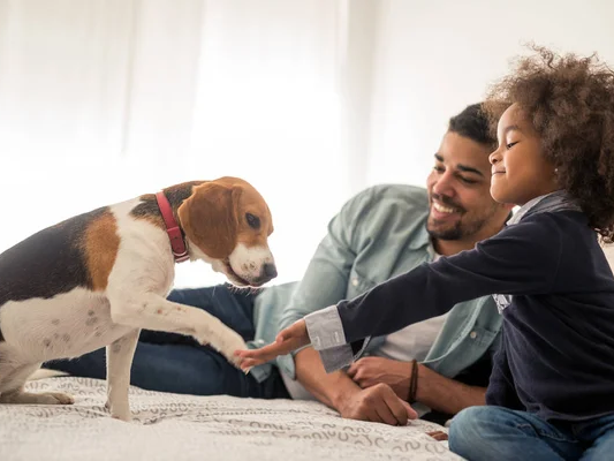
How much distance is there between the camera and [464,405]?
194 cm

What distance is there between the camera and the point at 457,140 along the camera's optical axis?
7.01ft

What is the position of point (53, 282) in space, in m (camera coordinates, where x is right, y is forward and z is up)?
(-0.46, 1.35, -0.10)

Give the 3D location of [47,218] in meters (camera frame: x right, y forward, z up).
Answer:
(-1.01, 2.90, 0.05)

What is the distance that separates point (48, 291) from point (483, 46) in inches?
88.5

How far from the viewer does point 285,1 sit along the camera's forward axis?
11.3ft

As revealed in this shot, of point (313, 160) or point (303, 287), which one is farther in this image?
point (313, 160)

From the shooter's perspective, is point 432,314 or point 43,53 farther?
point 43,53

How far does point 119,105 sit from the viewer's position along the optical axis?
308 cm

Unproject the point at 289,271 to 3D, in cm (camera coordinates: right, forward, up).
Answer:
(-8, 331, -18)

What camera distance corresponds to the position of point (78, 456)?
103 centimetres

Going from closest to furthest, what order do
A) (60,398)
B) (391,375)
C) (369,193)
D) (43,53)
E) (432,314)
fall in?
(432,314)
(60,398)
(391,375)
(369,193)
(43,53)

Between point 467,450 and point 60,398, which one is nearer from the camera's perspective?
point 467,450

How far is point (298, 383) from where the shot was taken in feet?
6.99

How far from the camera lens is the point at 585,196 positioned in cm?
136

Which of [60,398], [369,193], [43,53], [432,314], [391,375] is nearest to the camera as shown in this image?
[432,314]

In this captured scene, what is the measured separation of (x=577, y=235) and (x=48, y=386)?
4.17 feet

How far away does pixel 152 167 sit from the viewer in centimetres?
309

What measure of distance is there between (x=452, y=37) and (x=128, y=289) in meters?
2.38

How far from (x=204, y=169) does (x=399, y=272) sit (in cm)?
129

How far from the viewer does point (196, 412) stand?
1565mm

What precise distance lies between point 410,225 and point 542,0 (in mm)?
1094

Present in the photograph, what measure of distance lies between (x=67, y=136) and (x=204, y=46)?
728mm
